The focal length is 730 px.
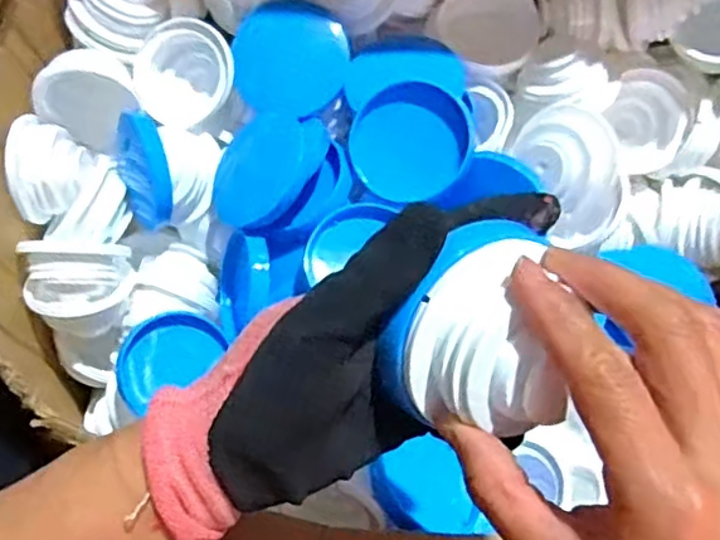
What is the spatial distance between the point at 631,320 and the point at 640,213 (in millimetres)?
362

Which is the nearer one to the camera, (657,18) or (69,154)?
(69,154)

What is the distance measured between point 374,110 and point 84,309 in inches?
9.27

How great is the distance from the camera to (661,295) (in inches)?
9.25

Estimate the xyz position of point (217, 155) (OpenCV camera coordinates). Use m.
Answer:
(-0.103, -0.082, 0.528)

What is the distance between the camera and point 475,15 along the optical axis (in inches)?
24.92

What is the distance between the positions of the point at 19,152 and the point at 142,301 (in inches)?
5.03

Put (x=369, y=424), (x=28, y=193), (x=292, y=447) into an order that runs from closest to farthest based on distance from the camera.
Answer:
(x=292, y=447)
(x=369, y=424)
(x=28, y=193)

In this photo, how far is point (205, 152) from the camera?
524mm

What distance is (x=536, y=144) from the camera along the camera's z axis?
0.519 metres

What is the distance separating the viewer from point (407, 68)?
0.522 metres

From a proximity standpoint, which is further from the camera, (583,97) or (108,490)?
(583,97)

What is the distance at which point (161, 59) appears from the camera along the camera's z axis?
538 mm

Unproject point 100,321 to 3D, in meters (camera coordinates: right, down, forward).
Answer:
(-0.182, 0.036, 0.499)

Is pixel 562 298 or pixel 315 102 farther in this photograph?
pixel 315 102

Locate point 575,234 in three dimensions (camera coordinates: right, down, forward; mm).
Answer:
(154, -24, 544)

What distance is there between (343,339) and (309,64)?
32.6 centimetres

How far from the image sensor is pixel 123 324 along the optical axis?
1.659 ft

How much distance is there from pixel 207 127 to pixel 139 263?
0.111m

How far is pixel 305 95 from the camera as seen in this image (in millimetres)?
521

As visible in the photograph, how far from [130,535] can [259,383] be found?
0.262ft

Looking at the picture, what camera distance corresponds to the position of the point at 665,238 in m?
0.563

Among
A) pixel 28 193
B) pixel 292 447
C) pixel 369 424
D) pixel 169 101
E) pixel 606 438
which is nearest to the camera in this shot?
pixel 606 438
